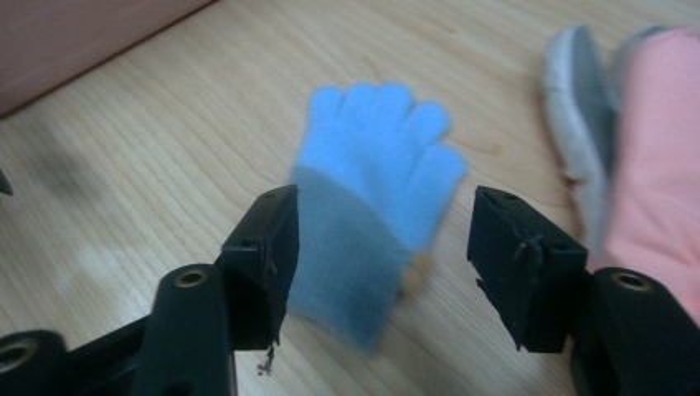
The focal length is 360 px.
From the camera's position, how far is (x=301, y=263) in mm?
140

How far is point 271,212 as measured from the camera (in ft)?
0.28

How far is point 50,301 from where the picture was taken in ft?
0.49

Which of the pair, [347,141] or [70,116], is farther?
[70,116]

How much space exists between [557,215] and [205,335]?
161mm

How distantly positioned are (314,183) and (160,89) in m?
0.12

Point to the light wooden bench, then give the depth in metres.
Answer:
(149, 165), 0.182 metres

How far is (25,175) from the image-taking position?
180 mm

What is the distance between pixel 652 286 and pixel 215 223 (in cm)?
15.5

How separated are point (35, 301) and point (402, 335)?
15.4 centimetres

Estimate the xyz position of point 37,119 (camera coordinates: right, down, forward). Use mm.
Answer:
(-173, -44, 198)

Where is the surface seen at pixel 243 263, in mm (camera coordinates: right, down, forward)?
(-21, 13, 72)

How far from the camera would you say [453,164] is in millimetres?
172

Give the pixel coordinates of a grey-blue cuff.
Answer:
(370, 205)

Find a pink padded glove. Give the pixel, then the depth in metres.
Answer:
(656, 165), 0.121 metres

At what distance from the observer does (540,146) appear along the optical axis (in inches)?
7.20

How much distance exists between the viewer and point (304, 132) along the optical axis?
189mm

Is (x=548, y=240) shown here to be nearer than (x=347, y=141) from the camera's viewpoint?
Yes

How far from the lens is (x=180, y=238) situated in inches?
6.40
